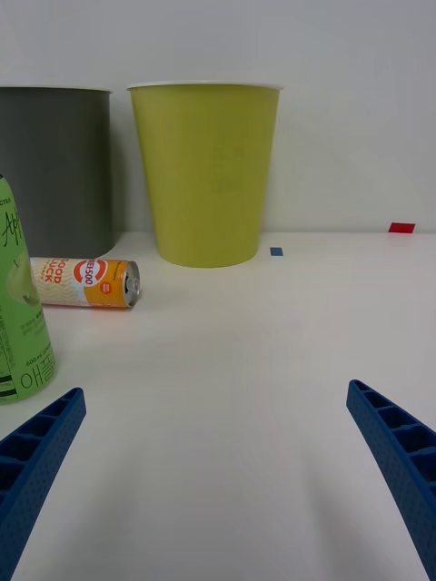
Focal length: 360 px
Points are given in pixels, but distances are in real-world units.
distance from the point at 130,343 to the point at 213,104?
279mm

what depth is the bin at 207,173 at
443mm

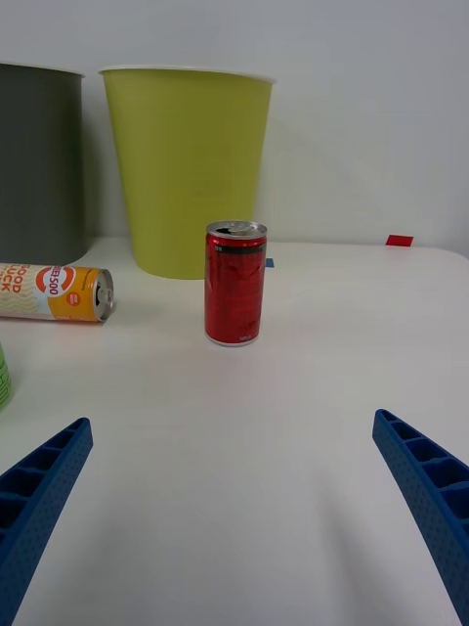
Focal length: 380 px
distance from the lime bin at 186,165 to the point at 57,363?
248mm

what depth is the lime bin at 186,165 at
422mm

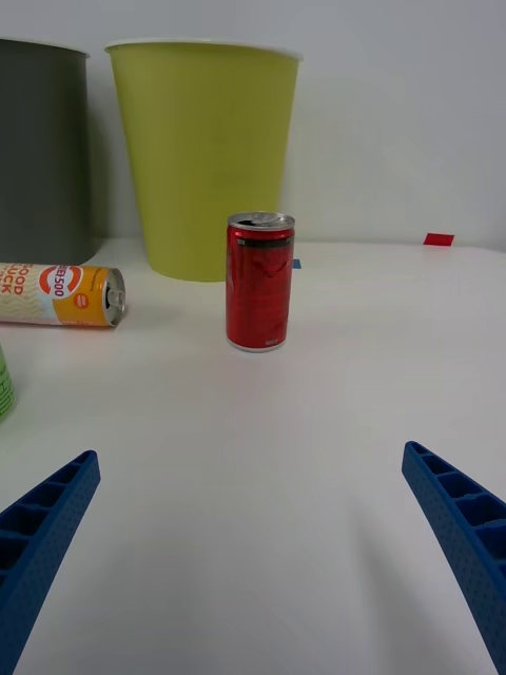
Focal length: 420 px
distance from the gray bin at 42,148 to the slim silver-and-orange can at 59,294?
194mm

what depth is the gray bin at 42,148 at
432mm

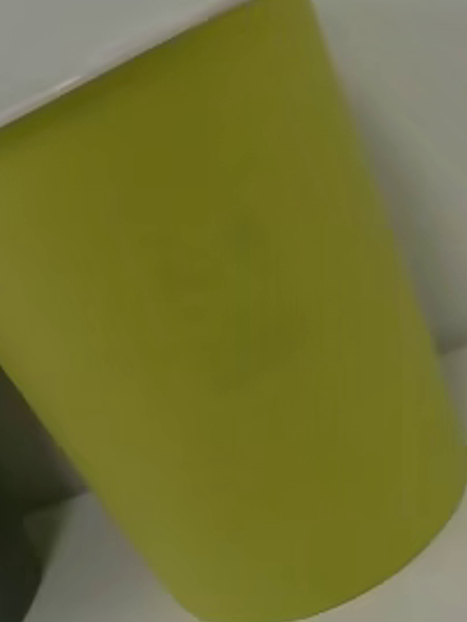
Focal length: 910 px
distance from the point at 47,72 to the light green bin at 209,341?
211mm

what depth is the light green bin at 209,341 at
329mm

